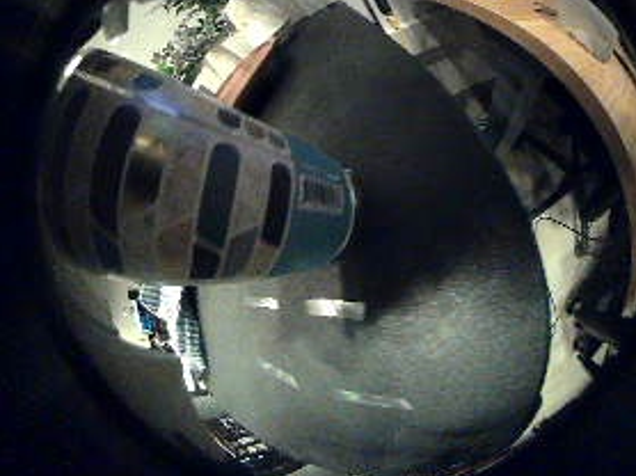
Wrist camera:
Which is nearest the camera out of pixel (268, 108) and pixel (305, 136)?
Answer:
Between pixel (268, 108) and pixel (305, 136), the one that comes first in depth is pixel (305, 136).
Taking depth into account, what's the distance between pixel (378, 200) and pixel (305, 136)?
Answer:
Straight-line distance, pixel (378, 200) to pixel (305, 136): 8.7cm.
Compute the depth difference, pixel (479, 62) minus pixel (458, 204).
Answer:
In this image, pixel (479, 62) is behind pixel (458, 204) by roughly 16.5cm.
Please estimate how far pixel (458, 204) lies from pixel (268, 108).
Answer:
Pixel (458, 204) and pixel (268, 108) sit about 22.9cm from each other.
How far off is pixel (483, 110) from whoever took this picture?
Answer:
Relative to the camera, pixel (483, 110) sits at a depth of 37.7cm.
I want to know how far pixel (392, 154) is from the camera.
Answer:
Measured from the camera, pixel (392, 154) is 8.2cm away.
Given 20cm, is pixel (378, 200) nearer the camera than that?
Answer:
Yes
Please determine how far apart pixel (392, 154) and pixel (479, 62) are.
Answer:
Measured point to point, pixel (392, 154) and pixel (479, 62) are 83.6cm apart.
